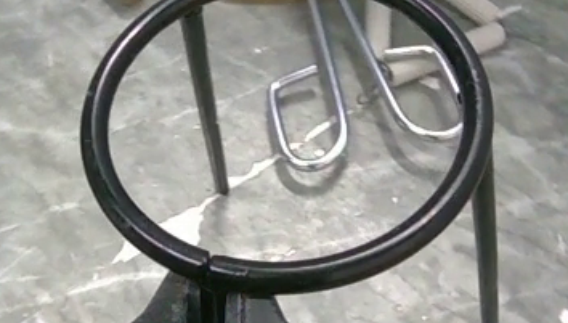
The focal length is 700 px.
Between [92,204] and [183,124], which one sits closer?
[92,204]

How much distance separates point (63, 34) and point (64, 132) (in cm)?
5.4

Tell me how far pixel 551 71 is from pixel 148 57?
17.6 cm

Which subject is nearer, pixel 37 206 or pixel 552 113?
pixel 37 206

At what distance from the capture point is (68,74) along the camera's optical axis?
0.305m

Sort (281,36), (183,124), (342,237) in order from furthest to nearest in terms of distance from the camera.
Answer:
1. (281,36)
2. (183,124)
3. (342,237)

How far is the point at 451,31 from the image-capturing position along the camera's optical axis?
0.481 feet

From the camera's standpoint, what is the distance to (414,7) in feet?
0.499

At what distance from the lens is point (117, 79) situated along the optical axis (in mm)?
147

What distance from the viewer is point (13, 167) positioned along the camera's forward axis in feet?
0.921

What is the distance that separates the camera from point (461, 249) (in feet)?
0.868

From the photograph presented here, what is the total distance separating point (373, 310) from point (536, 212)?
0.077 m

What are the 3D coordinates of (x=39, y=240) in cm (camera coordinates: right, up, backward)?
(-9.5, -3.0, -26.4)

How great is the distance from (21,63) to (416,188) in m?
0.181

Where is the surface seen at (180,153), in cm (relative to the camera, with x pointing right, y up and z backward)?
(-4.3, 0.3, -28.5)

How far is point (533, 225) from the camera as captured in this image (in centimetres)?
27.0

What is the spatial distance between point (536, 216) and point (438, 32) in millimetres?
148

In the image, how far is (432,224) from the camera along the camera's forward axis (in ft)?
0.399

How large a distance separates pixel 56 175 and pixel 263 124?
8.8 cm

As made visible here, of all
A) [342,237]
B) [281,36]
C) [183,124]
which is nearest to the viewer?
[342,237]

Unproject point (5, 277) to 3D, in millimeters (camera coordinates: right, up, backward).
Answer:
(-105, -44, -256)

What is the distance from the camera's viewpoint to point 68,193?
27.5 centimetres

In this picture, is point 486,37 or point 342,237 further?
point 486,37
